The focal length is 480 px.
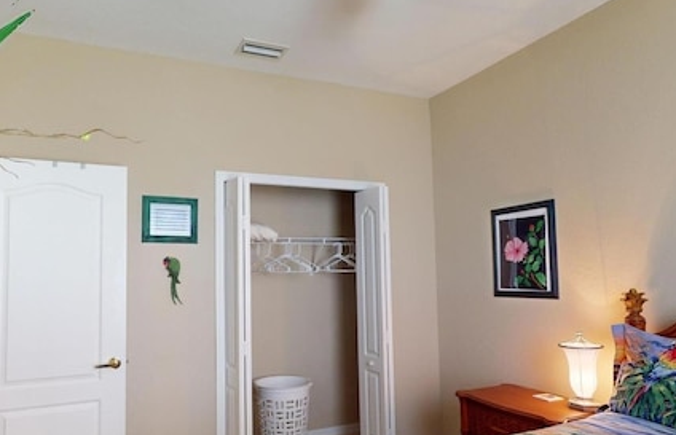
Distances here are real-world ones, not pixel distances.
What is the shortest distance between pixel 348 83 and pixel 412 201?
107 cm

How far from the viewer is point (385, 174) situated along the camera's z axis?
3948 millimetres

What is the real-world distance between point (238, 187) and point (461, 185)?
177cm

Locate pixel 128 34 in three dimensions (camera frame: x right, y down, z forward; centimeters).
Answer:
(-128, -111, 286)

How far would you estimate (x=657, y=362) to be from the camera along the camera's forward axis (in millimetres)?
2232

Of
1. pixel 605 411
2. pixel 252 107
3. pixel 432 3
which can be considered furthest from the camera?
pixel 252 107

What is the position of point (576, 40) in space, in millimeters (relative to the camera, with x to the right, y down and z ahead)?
(1385, -1037, 3127)

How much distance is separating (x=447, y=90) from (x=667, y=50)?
1582 mm

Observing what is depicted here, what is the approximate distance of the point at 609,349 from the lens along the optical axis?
2821mm

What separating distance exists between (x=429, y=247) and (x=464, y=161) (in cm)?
73

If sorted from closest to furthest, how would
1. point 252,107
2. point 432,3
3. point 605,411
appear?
point 605,411
point 432,3
point 252,107

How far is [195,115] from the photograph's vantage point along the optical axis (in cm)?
322

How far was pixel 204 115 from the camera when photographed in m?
3.26

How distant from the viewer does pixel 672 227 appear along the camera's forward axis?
262cm

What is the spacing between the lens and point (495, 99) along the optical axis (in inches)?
144

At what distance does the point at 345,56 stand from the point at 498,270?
5.97 feet

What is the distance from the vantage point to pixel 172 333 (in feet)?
9.69

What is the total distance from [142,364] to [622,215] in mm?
2893

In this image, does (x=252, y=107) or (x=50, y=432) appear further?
(x=252, y=107)

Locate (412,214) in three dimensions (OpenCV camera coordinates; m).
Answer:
(0.58, -0.02, 4.03)

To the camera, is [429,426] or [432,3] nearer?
[432,3]

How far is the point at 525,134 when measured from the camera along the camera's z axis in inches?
134

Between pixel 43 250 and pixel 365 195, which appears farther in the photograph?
pixel 365 195
